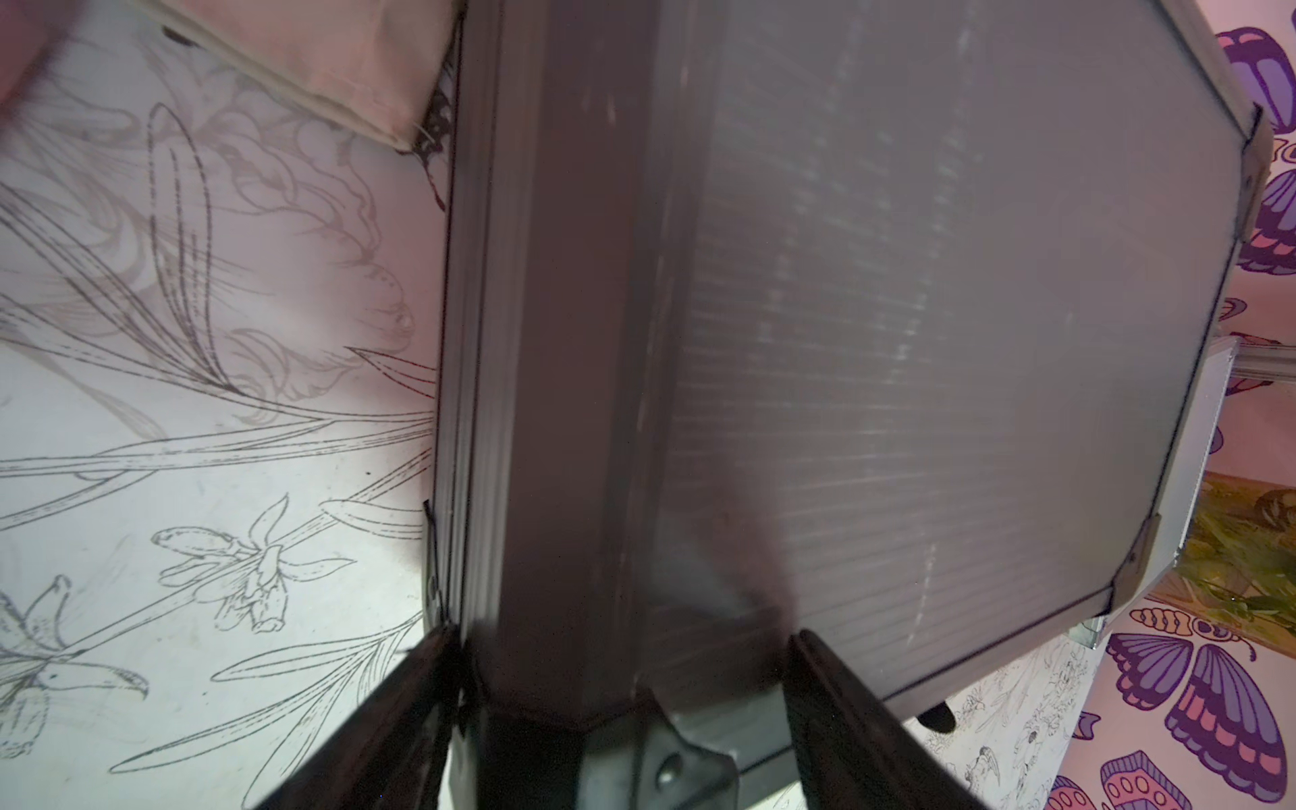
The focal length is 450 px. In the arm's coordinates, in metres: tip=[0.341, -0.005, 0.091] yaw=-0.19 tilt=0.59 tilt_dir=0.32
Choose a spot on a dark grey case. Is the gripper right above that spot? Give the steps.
Dark grey case: pixel (912, 316)
Spot straight below the gripper: (627, 654)
Gap right in the picture ~ 0.056 m
Gap up in the picture ~ 0.066 m
Picture right, in the arm's axes = (cos(yaw), sin(yaw)) = (cos(-0.19), sin(-0.19)) = (0.982, -0.189)
Picture up, in the arm's axes = (-sin(yaw), cos(yaw)) = (0.189, 0.982)
Move = gap right * picture right + gap up * picture up = 0.056 * (0.982, -0.189) + 0.066 * (0.189, 0.982) = (0.067, 0.054) m
Target = tip + move = (0.341, -0.005) + (0.067, 0.054) = (0.408, 0.049) m
Distance to move = sqrt(0.067**2 + 0.054**2) = 0.086 m
Lined up (within 0.02 m)? 0.086 >= 0.02, so no
